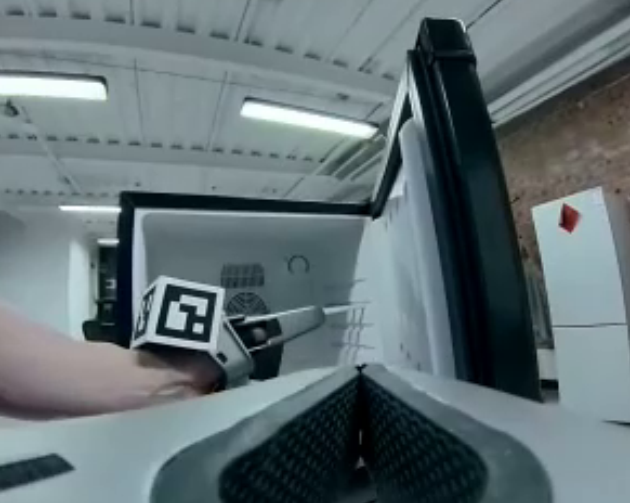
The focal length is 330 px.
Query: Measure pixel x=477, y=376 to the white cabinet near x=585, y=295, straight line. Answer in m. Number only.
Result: 2.21
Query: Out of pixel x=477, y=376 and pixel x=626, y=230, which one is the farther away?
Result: pixel x=626, y=230
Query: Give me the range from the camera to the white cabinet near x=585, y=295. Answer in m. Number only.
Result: 1.65
